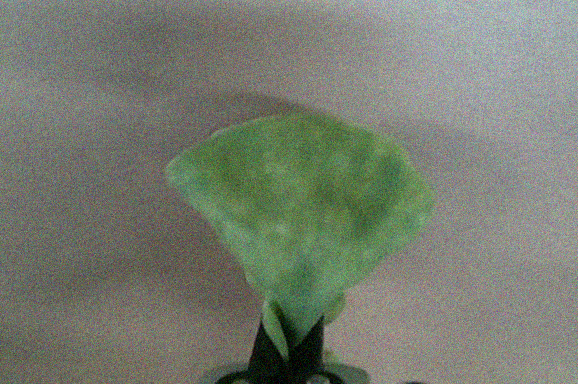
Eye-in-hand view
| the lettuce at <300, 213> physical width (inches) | 2 |
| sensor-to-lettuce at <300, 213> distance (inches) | 6 |
